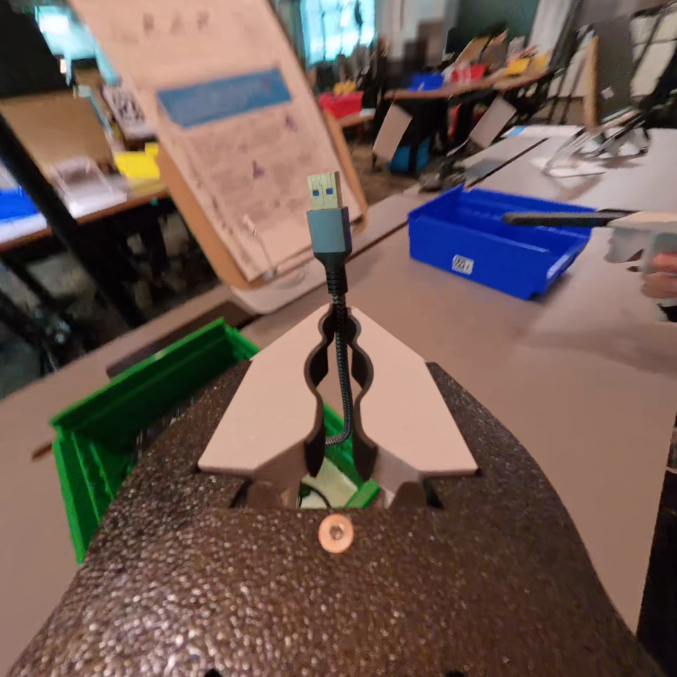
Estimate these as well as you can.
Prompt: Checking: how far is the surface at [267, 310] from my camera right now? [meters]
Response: 0.57

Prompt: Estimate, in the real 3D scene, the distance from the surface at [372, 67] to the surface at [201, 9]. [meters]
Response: 3.98

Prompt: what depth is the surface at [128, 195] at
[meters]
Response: 1.34

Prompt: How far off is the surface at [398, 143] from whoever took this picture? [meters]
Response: 3.23

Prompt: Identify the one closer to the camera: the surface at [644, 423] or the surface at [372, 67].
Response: surface at [644, 423]

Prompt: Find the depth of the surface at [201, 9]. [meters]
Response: 0.41

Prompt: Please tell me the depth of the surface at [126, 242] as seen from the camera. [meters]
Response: 1.62

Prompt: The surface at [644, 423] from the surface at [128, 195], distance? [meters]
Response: 1.86

